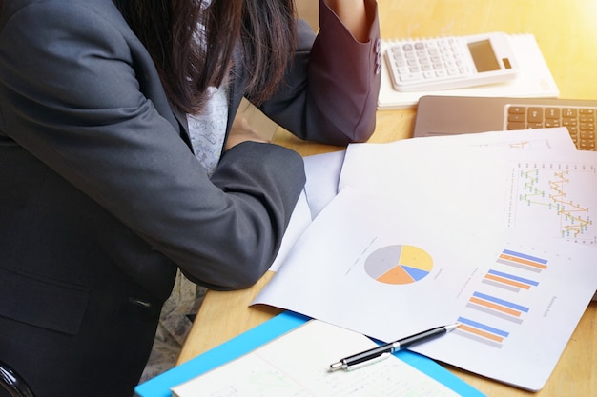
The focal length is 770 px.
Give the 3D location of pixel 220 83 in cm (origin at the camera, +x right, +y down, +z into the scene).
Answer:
(-10, -15, 103)

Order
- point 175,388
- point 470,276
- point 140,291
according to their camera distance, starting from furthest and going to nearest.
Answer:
point 140,291
point 470,276
point 175,388

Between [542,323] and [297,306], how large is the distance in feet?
0.86

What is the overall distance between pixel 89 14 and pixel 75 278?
40 cm

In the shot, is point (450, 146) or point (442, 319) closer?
point (442, 319)

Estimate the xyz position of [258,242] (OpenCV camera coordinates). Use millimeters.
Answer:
(-47, 53, 920)

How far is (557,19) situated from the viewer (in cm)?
141

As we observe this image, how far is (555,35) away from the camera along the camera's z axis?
1.36 m

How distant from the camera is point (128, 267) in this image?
999 mm

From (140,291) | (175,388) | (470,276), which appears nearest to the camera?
(175,388)

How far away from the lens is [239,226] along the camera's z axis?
0.91m

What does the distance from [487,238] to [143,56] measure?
45 centimetres

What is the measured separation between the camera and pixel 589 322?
0.82 metres

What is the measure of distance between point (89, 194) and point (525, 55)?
78 centimetres

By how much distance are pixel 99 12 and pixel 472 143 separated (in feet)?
1.84

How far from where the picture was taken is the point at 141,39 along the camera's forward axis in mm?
909

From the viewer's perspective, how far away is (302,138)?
1204 mm

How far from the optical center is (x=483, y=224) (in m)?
0.94

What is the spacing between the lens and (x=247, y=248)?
0.90 meters

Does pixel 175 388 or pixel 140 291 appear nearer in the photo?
pixel 175 388

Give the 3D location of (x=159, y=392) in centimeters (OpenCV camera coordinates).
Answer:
(-14, 19, 76)

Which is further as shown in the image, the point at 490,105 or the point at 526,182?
the point at 490,105

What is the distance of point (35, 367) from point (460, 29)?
0.92 m
